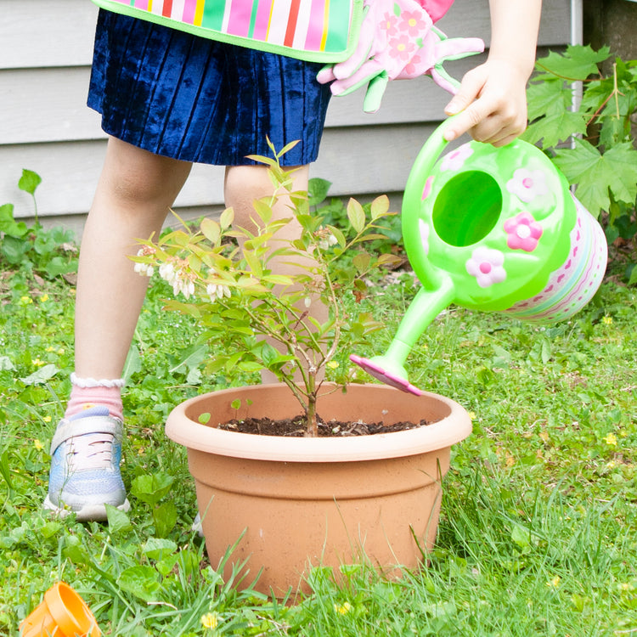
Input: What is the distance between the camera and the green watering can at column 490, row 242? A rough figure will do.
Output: Around 138 centimetres.
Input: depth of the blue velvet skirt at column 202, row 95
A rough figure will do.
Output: Around 154 centimetres.
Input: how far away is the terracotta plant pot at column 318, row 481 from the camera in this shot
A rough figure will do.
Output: Around 134 centimetres.
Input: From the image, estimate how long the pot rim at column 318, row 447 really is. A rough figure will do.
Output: Around 30 centimetres.
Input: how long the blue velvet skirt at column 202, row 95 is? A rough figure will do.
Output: Around 28 centimetres.
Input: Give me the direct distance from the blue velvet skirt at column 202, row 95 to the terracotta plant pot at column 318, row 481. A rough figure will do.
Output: Around 49 centimetres.
